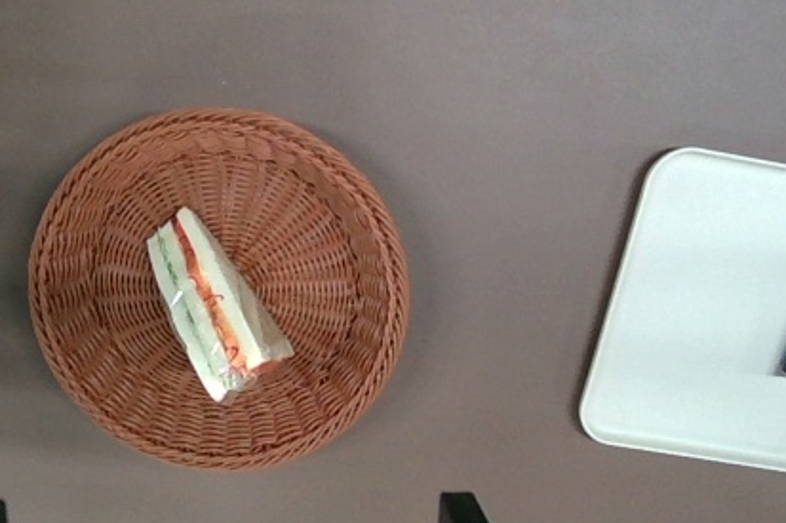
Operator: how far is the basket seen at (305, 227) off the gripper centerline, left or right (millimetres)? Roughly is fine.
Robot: Right 2 mm.
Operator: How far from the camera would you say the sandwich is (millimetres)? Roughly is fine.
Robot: Approx. 516 mm.
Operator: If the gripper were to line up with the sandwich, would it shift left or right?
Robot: Left.
